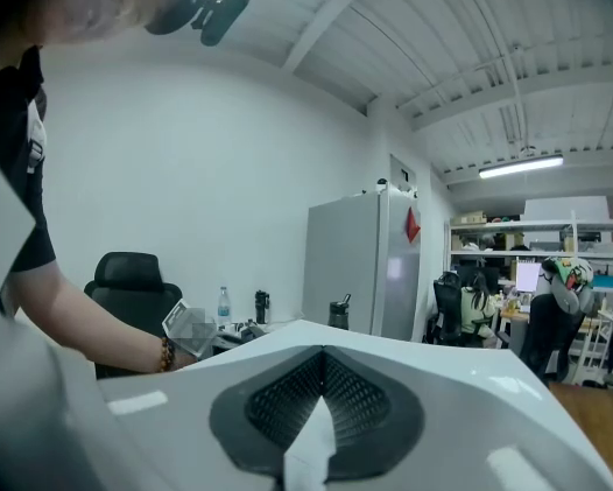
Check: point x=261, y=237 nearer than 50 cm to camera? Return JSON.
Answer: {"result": false}
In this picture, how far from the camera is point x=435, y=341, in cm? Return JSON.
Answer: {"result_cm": 189.1}
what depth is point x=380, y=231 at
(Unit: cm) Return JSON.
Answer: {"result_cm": 71.3}
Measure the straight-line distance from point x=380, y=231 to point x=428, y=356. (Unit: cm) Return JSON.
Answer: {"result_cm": 57.0}
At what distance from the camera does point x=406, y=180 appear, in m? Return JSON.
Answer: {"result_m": 1.496}
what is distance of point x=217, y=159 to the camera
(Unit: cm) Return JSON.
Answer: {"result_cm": 95.5}
